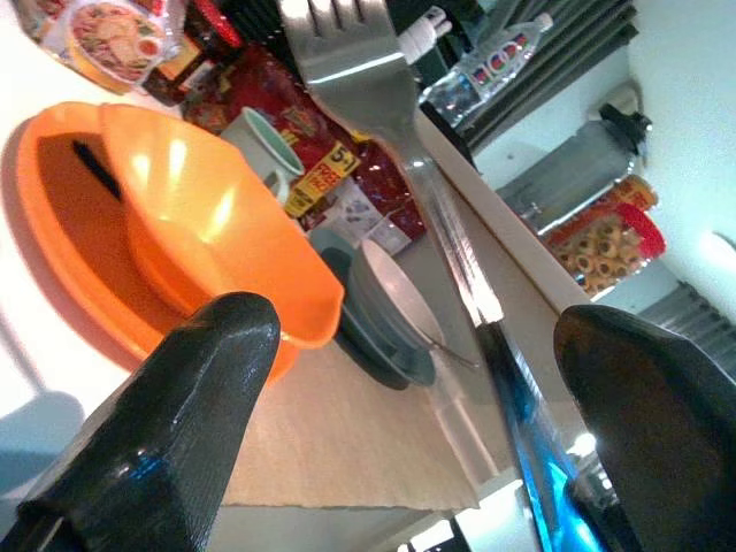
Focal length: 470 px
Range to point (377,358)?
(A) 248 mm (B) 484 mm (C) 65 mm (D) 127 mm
B
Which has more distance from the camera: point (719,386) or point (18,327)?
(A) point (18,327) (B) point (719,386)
A
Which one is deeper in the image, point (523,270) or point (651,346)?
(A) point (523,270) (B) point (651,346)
A
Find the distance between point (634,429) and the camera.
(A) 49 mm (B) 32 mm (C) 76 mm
C
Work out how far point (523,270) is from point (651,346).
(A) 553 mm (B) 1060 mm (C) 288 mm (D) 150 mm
A
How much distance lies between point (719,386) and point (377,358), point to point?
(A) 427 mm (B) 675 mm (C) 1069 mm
A
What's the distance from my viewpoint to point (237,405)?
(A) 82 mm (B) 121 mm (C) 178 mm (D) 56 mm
A
